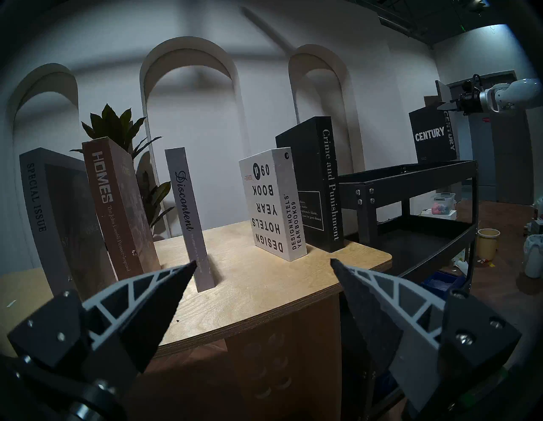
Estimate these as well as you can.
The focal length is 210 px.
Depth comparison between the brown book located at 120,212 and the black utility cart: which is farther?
The black utility cart
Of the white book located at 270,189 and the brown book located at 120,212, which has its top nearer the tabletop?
The white book
